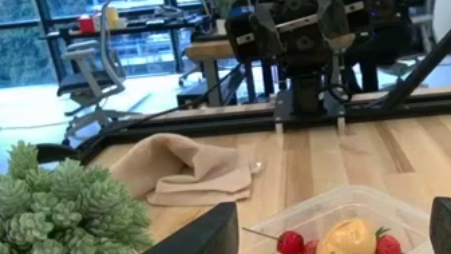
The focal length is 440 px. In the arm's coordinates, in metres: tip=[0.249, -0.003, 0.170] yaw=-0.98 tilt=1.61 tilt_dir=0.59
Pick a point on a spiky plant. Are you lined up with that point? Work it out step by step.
Spiky plant: pixel (18, 241)
Spot straight below the gripper: below the picture
Offset right in the picture ~ -0.187 m
Offset up in the picture ~ 0.135 m
Picture right, in the arm's axes = (cos(yaw), sin(yaw)) = (cos(-0.98), sin(-0.98)) = (0.557, -0.830)
Picture up, in the arm's axes = (-sin(yaw), cos(yaw)) = (0.830, 0.557)
Move = offset right * picture right + offset up * picture up = -0.187 * (0.557, -0.830) + 0.135 * (0.830, 0.557) = (0.008, 0.230) m
Goal = tip + move = (0.249, -0.003) + (0.008, 0.230) = (0.257, 0.227) m
Distance to move = sqrt(0.008**2 + 0.230**2) = 0.230 m
Lined up (within 0.02 m)? 0.230 >= 0.02, so no
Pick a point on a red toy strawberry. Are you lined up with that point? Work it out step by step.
Red toy strawberry: pixel (387, 250)
Spot straight below the gripper: below the picture
Offset right in the picture ~ 0.057 m
Offset up in the picture ~ 0.220 m
Picture right, in the arm's axes = (cos(yaw), sin(yaw)) = (cos(-0.98), sin(-0.98)) = (0.557, -0.830)
Picture up, in the arm's axes = (-sin(yaw), cos(yaw)) = (0.830, 0.557)
Move = offset right * picture right + offset up * picture up = 0.057 * (0.557, -0.830) + 0.220 * (0.830, 0.557) = (0.214, 0.075) m
Goal = tip + move = (0.249, -0.003) + (0.214, 0.075) = (0.463, 0.072) m
Distance to move = sqrt(0.214**2 + 0.075**2) = 0.227 m
Lined up (within 0.02 m)? 0.227 >= 0.02, so no
